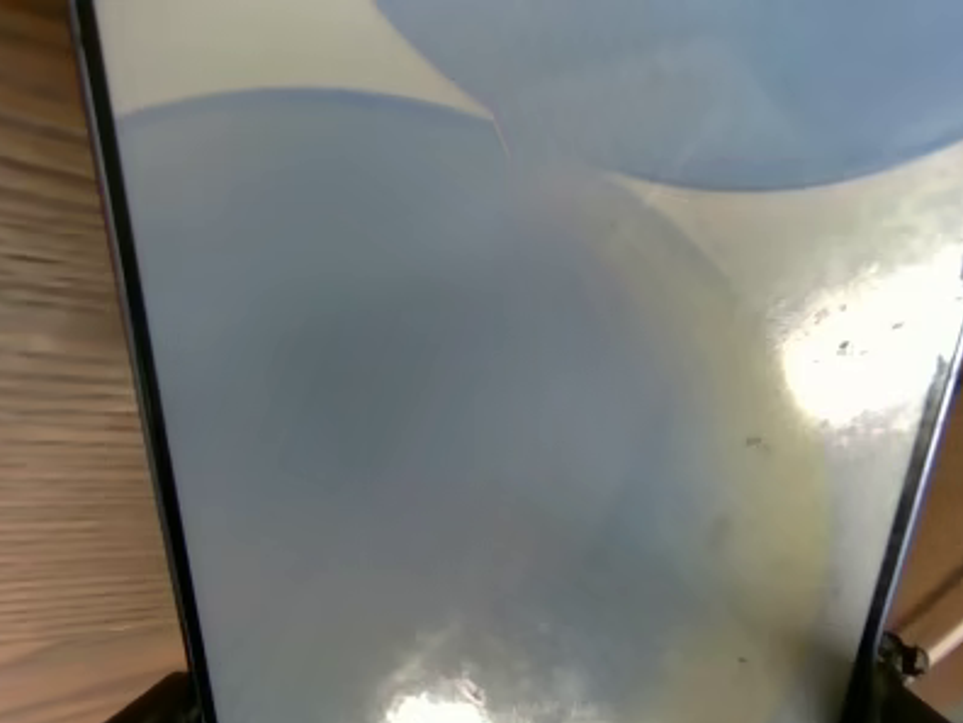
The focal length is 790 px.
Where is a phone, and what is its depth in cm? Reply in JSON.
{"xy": [555, 247], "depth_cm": 6.9}
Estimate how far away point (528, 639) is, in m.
0.09
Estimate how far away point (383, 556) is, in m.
0.08
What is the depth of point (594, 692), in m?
0.09
